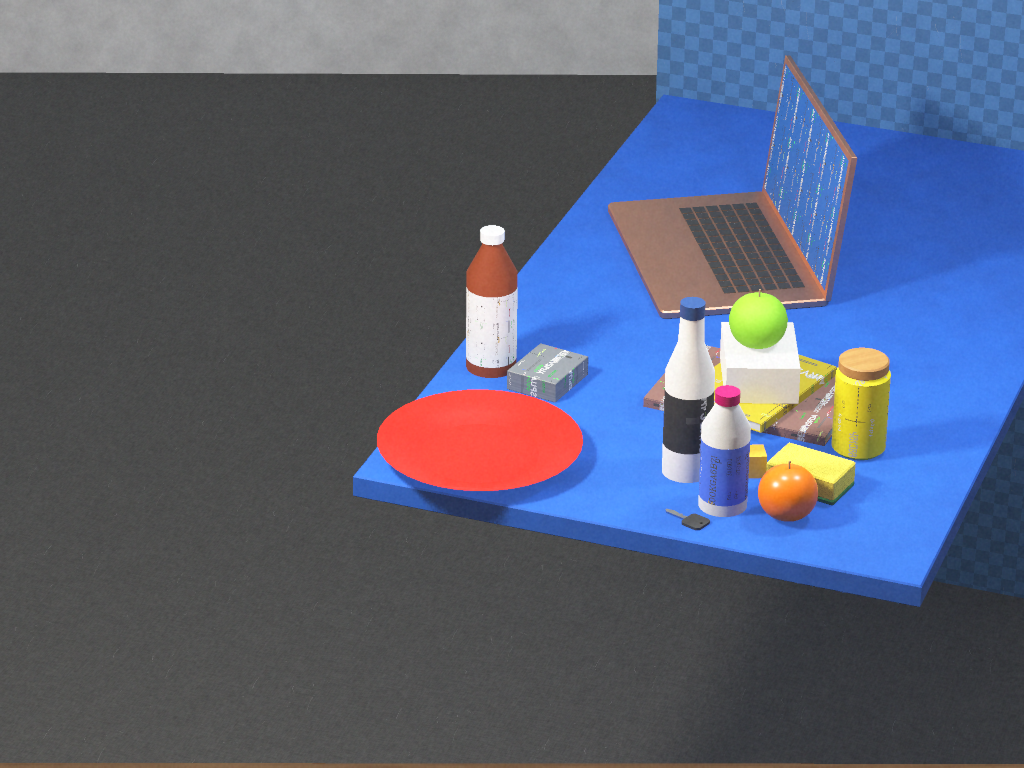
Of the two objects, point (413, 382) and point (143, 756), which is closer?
point (143, 756)

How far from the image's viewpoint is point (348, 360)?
20.236 feet

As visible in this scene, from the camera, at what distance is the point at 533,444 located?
4.381 metres

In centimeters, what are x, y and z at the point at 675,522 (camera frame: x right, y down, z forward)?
(19.5, 16.5, 422.8)

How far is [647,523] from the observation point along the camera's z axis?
13.861ft

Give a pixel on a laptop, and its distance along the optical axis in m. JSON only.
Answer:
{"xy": [753, 227], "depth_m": 4.902}

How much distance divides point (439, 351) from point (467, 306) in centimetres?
168.8

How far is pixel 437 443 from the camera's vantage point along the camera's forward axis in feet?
14.372

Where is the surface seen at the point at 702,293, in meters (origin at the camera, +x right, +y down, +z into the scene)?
(0.254, -0.120, 4.727)

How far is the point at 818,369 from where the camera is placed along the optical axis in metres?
4.516

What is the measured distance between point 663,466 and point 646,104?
2890 millimetres

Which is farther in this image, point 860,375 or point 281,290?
point 281,290

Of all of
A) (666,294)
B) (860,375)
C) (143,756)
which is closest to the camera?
(860,375)

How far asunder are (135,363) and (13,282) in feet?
1.289

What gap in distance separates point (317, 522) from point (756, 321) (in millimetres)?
1446

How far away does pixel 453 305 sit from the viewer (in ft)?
20.849

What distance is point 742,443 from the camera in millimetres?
4199

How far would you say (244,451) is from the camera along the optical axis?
5.884 meters

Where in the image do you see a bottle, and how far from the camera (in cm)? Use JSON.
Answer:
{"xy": [491, 308], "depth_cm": 449.1}
